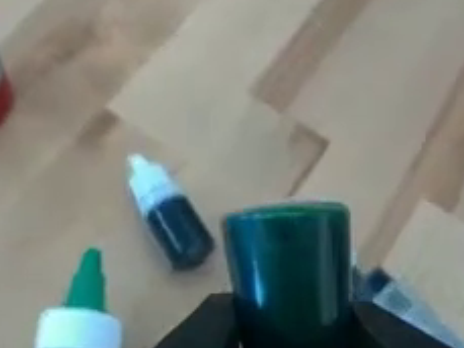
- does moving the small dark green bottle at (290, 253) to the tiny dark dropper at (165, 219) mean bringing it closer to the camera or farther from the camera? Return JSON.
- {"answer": "farther"}
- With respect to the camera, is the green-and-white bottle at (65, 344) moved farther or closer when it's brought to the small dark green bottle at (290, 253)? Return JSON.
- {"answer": "closer"}
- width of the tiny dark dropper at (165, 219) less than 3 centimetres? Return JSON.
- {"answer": true}
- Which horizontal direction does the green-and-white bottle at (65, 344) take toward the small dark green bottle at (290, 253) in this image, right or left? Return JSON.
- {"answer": "right"}
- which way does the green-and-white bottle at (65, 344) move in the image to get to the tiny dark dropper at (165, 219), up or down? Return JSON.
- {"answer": "up"}
